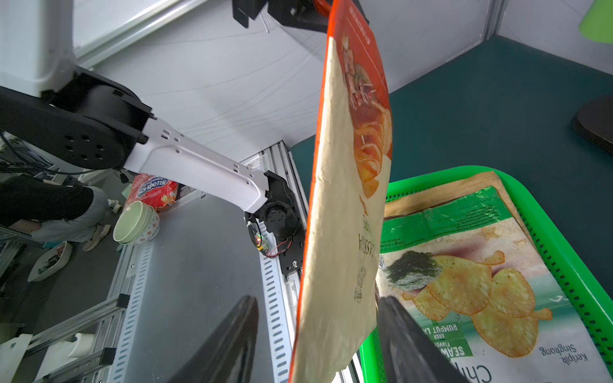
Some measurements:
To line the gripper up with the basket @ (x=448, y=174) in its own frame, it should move 0.228m right and 0.059m down.
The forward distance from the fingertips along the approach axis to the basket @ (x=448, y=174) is 0.278m.
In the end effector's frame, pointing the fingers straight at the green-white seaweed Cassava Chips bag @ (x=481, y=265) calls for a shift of 0.204m right and 0.110m down.
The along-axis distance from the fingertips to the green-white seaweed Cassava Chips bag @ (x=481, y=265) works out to 0.134m.
